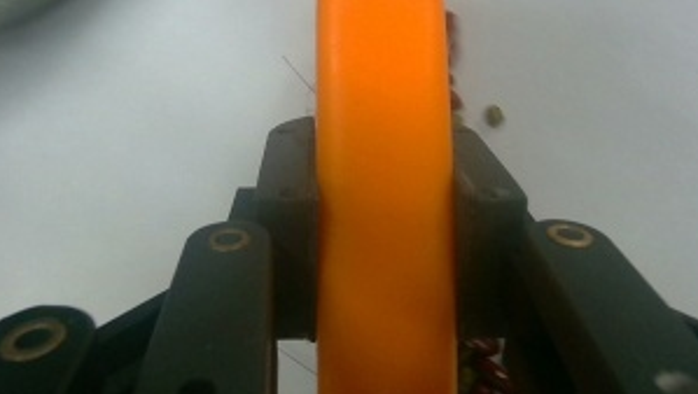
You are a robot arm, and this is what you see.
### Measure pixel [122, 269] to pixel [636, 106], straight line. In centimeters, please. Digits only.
16.9

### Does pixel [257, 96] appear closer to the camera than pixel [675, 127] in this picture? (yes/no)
no

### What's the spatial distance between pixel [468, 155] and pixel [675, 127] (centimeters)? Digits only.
8.2

